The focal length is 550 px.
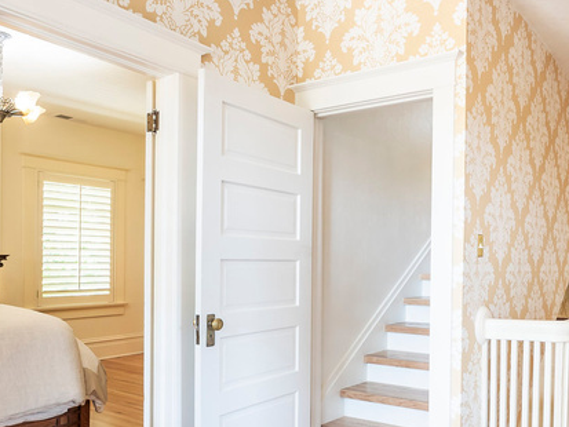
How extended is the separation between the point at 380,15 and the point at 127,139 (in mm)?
4796

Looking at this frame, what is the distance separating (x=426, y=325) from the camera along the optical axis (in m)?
3.62

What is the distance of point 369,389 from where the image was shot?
10.8 feet

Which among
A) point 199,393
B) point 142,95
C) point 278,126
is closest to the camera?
point 199,393

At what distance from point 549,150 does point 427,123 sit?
91 centimetres

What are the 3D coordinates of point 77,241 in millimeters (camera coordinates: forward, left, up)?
(6612, 2147, -365)

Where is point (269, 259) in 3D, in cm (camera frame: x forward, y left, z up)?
(270, 4, -24)

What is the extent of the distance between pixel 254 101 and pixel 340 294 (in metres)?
1.26

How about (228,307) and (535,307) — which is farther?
(535,307)

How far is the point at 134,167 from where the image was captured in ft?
23.4

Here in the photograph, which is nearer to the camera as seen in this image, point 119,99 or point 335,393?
point 335,393

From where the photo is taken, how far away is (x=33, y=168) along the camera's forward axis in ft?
20.8

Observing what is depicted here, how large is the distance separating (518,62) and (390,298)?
1718 millimetres

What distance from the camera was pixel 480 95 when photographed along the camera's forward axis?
2.60 meters

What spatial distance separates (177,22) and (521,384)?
237 cm

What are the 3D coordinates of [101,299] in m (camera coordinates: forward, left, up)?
(6.71, 1.97, -1.03)

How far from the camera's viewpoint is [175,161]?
8.35 ft

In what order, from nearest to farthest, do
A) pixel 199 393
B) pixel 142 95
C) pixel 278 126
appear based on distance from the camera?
1. pixel 199 393
2. pixel 278 126
3. pixel 142 95

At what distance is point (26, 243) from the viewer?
626 centimetres

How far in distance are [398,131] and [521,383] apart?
6.35 feet

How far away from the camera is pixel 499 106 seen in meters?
2.83

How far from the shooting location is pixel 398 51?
2735mm

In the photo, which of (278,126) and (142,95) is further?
(142,95)
